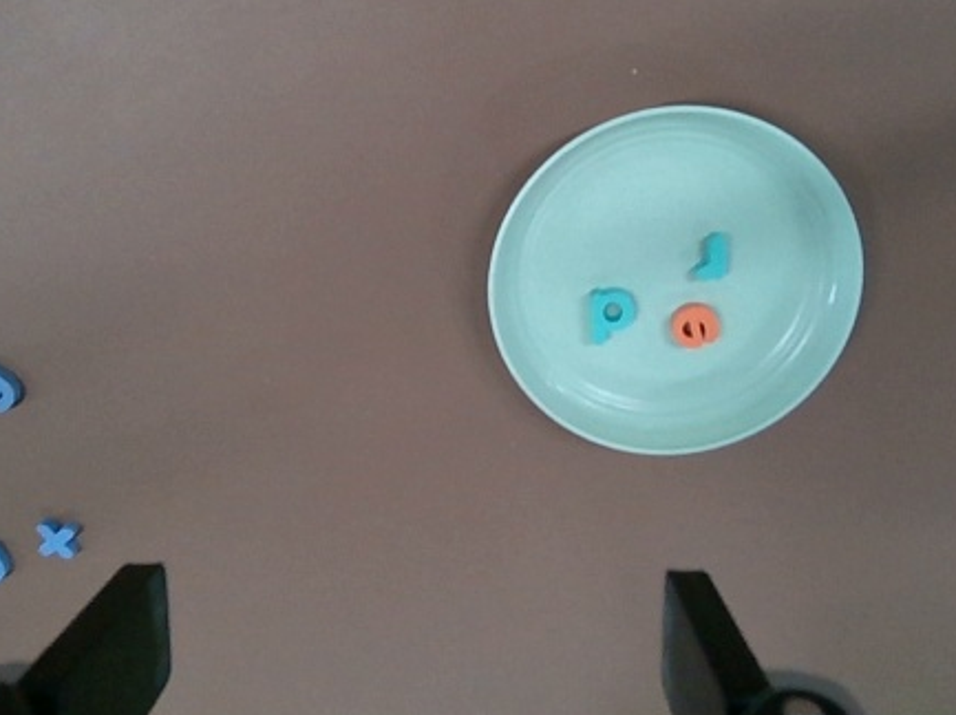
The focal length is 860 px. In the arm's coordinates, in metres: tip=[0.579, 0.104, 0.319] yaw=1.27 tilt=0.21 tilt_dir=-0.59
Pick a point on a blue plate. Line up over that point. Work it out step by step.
Blue plate: pixel (674, 208)
Going straight down, the gripper lands at: (487, 206)
Offset right in the image ≈ 0.101 m
Offset up in the image ≈ 0.000 m
Image right, in the arm's axes = (cos(yaw), sin(yaw)) = (cos(1.27), sin(1.27)) = (0.296, 0.955)
Image up, in the arm's axes = (-sin(yaw), cos(yaw)) = (-0.955, 0.296)
Move = offset right × image right + offset up × image up = 0.101 × (0.296, 0.955) + 0.000 × (-0.955, 0.296) = (0.030, 0.096) m
Target = tip + move = (0.579, 0.104) + (0.030, 0.096) = (0.609, 0.200) m
Distance to move = √(0.030² + 0.096²) = 0.101 m
Lined up before the move (within 0.02 m)? 0.101 ≥ 0.02, so no
